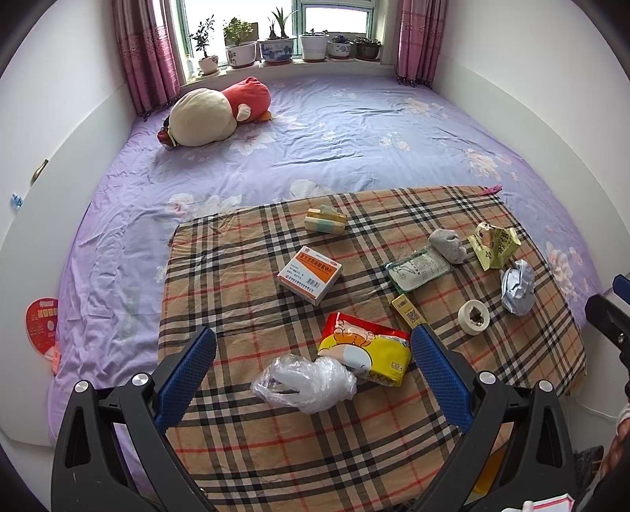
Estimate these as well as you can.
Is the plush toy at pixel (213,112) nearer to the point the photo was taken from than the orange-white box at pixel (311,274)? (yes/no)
No.

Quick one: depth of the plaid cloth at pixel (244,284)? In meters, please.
Depth: 0.261 meters.

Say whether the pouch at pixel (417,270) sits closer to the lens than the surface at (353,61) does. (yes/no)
Yes.

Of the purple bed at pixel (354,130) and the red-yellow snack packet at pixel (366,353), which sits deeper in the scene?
The purple bed is farther.

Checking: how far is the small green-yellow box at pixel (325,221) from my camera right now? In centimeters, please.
Looks like 28.8 centimeters.

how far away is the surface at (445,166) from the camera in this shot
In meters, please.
About 0.826 meters from the camera.

